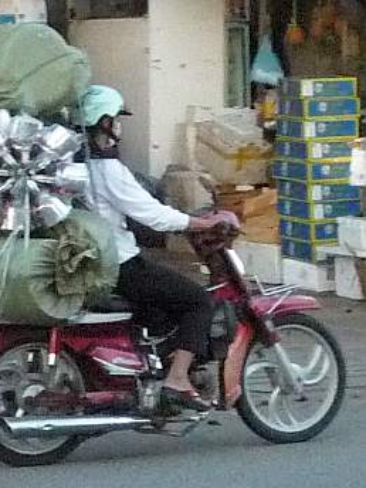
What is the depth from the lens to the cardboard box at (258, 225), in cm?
1275.0
